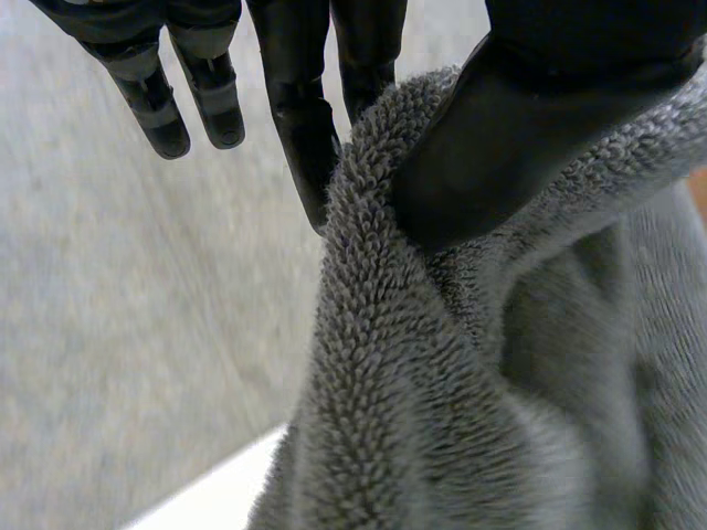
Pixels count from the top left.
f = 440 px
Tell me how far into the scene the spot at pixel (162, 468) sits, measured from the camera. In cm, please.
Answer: 64.2 cm.
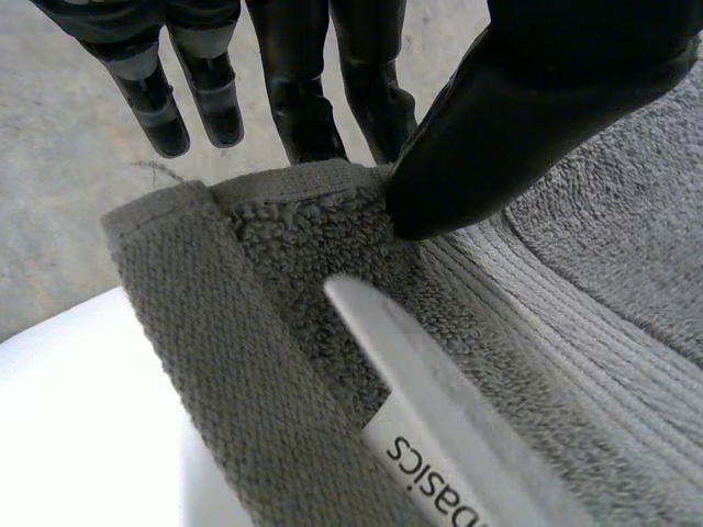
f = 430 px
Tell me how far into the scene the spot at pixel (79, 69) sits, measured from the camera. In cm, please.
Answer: 46.7 cm.
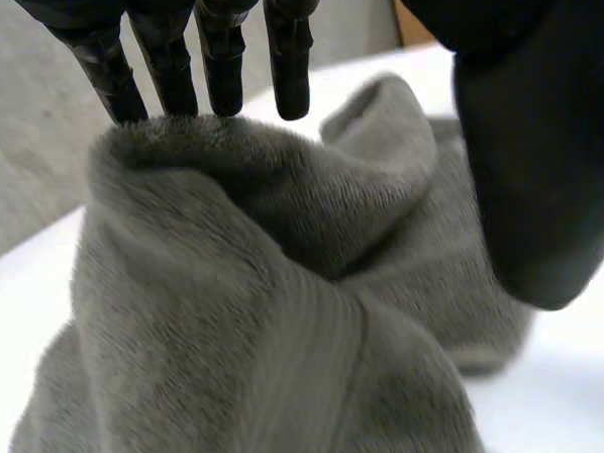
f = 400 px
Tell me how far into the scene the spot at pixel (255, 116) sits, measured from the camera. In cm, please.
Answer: 81.8 cm.
